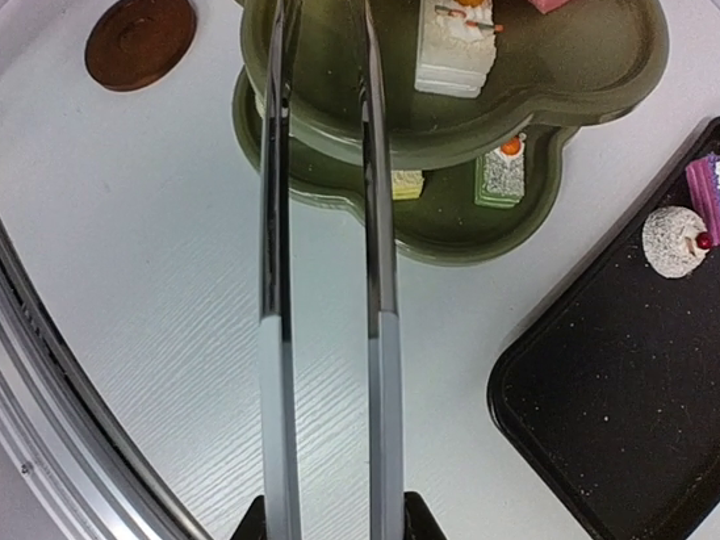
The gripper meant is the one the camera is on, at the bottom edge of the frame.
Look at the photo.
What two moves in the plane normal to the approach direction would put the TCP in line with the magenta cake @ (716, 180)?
29.4 cm right; 4.6 cm up
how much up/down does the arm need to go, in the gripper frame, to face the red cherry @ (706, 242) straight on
0.4 cm up
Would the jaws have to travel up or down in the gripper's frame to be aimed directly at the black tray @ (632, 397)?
Down
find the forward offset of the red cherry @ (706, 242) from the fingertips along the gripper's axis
~17.7 cm
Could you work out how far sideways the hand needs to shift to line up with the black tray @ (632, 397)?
22.5 cm right
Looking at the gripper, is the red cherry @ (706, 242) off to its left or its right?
Right
